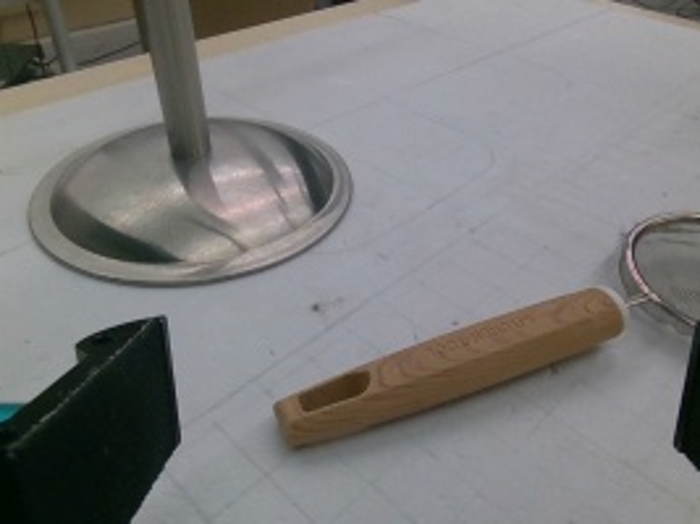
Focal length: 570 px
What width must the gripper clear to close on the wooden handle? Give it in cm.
~2.0 cm.
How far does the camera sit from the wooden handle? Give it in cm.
~18.6 cm.
